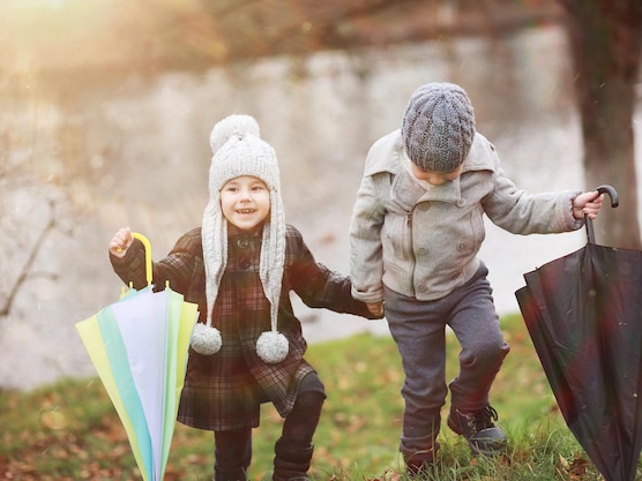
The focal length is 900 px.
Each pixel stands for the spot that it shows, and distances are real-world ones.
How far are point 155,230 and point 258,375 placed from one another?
6.82 metres

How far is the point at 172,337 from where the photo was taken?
3.16m

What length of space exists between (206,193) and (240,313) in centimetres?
808

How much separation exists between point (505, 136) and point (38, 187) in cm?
852

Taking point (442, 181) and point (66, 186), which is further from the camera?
point (66, 186)

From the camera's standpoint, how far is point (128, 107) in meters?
14.1

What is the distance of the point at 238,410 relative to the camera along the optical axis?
350cm

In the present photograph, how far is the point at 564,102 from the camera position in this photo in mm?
15413

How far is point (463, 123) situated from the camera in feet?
10.3

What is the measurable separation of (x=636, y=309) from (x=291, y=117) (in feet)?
38.8

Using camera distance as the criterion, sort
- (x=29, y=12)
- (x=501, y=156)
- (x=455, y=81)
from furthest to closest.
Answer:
(x=455, y=81), (x=501, y=156), (x=29, y=12)

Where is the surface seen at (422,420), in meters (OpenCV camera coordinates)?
(0.40, 0.71, 3.54)

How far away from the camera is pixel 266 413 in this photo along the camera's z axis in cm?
618

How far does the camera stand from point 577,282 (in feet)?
10.5

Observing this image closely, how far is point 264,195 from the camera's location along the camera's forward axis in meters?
3.45

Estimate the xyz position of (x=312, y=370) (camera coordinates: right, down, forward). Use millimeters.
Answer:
(-34, 517, 3548)

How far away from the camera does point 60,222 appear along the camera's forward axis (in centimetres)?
918

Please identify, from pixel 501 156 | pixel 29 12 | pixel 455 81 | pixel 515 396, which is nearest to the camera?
pixel 515 396

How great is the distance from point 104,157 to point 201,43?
15.4 ft

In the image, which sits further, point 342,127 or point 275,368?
point 342,127

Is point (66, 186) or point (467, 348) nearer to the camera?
point (467, 348)

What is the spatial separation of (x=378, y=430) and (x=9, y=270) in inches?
113

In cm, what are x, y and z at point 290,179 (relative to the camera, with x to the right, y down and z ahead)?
(-43, -86, 1258)
